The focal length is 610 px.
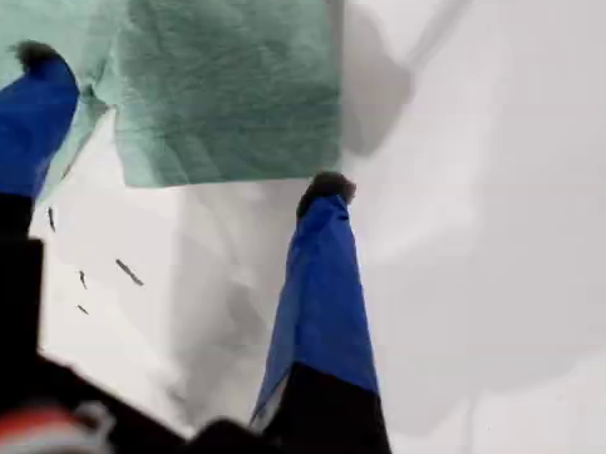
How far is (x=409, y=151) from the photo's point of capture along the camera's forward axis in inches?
7.63

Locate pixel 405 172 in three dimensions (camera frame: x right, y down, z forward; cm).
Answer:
(3.3, -1.8, 19.8)

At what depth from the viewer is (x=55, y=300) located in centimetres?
30.5

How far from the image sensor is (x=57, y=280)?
11.77 inches

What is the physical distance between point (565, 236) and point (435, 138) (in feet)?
0.163

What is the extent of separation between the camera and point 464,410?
0.786 ft

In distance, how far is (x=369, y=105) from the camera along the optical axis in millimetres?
191

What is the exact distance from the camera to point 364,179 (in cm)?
20.3

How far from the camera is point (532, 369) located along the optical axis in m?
0.220

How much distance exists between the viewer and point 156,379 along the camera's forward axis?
1.039 ft

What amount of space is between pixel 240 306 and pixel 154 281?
43 mm

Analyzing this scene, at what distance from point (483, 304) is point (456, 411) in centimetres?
5.4

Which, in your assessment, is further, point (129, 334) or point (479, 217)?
point (129, 334)

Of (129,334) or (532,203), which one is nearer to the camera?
(532,203)

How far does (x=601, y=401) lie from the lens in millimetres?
216

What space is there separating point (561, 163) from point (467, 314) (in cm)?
6.4

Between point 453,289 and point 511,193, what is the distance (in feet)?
0.136

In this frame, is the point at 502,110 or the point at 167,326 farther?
the point at 167,326

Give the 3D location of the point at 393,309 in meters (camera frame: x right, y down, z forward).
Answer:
(0.033, 0.030, 0.225)

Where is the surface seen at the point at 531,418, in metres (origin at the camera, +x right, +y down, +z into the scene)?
(0.085, 0.071, 0.232)
